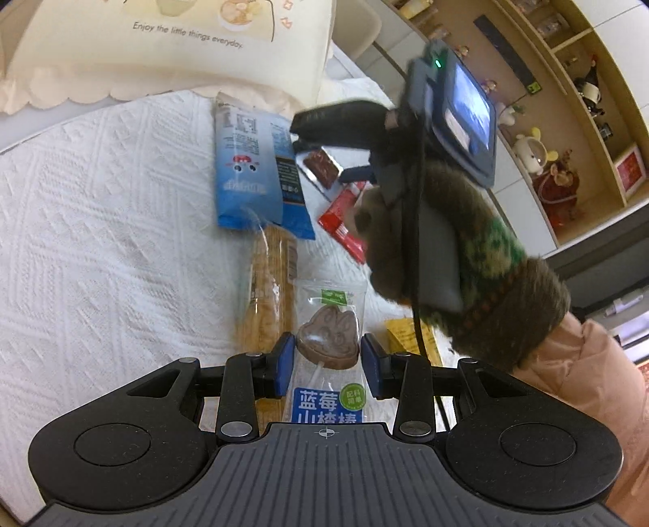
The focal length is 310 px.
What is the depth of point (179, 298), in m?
0.175
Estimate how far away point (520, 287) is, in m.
0.140
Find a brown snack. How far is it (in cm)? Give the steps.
Location: (327, 339)
Edge pixels: (296, 337), (357, 337)
Span in pixels = 357 − 296 = 61 px
Physical span ≈ 2.8 cm
Depth = focal length × physical span ÷ span in pixels = 310 × 2.8 ÷ 61 = 14.2 cm
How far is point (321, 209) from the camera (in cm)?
30.6
